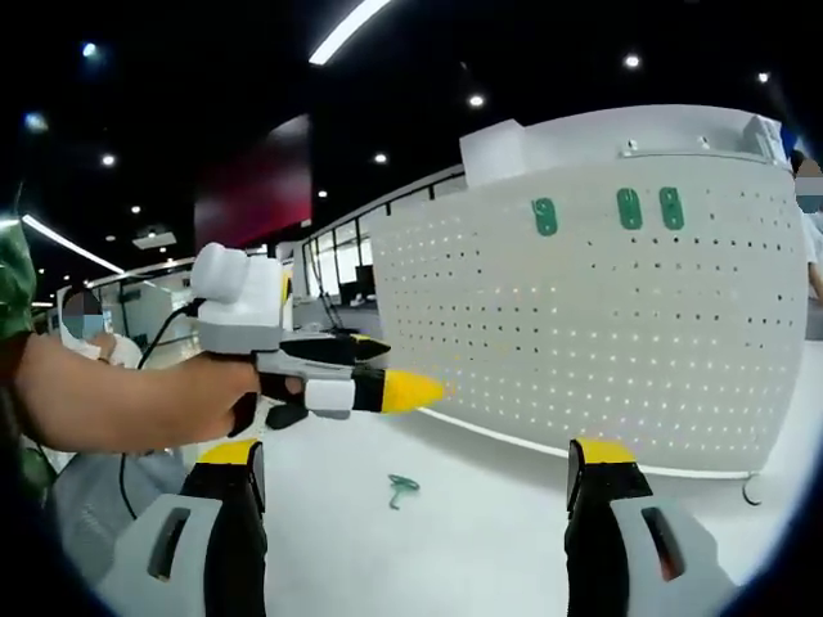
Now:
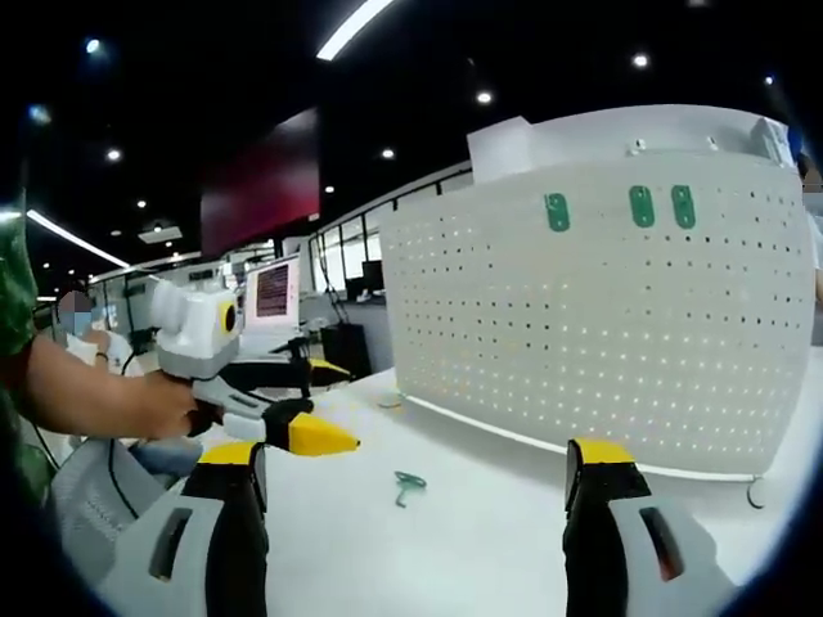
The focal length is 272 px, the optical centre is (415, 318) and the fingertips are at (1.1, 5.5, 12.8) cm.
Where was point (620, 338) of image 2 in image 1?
[609, 340]
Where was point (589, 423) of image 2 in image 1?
[580, 424]
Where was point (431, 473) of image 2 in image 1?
[425, 476]
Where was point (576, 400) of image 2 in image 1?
[567, 402]
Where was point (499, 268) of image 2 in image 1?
[488, 272]
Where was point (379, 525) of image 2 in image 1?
[374, 526]
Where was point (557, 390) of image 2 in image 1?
[548, 392]
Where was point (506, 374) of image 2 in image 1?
[496, 377]
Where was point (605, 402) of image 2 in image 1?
[595, 404]
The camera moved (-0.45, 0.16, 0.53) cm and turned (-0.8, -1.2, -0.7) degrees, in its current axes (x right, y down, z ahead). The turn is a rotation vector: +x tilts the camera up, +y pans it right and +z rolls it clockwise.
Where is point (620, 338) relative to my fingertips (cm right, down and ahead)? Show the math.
Match in image 1: (609, 340)
Lens distortion: too large to triangulate
Depth ≈ 23.8 cm
Right of the camera ≈ 22.6 cm
Down from the camera ≈ 2.3 cm
From the fingertips = (right, down, depth) - fingertips = (22.6, 2.3, 23.8) - (1.1, 5.5, 12.8) = (21.5, -3.2, 11.0) cm
Between the fingers? no
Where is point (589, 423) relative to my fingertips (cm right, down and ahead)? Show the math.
Match in image 1: (580, 424)
Lens distortion: too large to triangulate
Depth ≈ 27.7 cm
Right of the camera ≈ 22.2 cm
Down from the camera ≈ 13.5 cm
From the fingertips = (right, down, depth) - fingertips = (22.2, 13.5, 27.7) - (1.1, 5.5, 12.8) = (21.1, 8.0, 14.9) cm
Between the fingers? no
